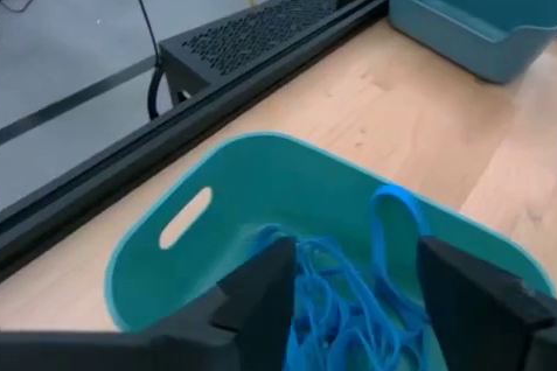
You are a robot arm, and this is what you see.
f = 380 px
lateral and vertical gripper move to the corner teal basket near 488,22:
right: 15.8 cm, up: 8.9 cm
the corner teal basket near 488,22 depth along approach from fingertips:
32.2 cm
